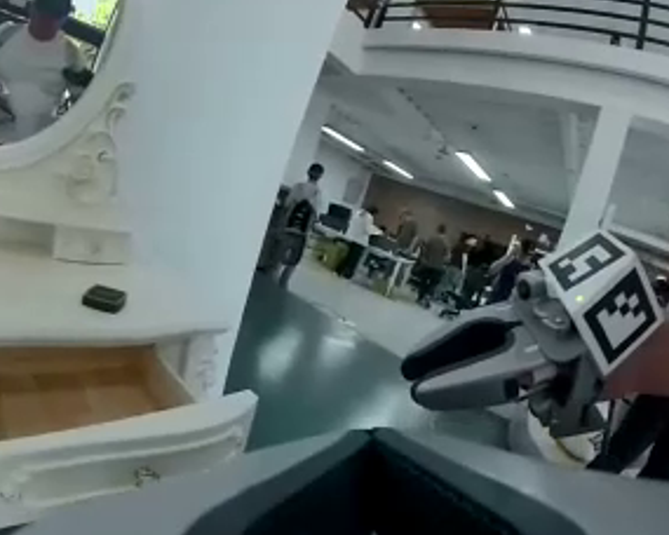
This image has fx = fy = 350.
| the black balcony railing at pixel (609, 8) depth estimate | 1.98 metres |
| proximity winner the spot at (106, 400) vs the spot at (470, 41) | the spot at (106, 400) |
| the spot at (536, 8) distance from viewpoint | 2.34 metres |
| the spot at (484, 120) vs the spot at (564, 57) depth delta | 1.56 metres |
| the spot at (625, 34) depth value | 1.88 metres |
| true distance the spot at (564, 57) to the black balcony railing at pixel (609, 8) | 0.74 metres |
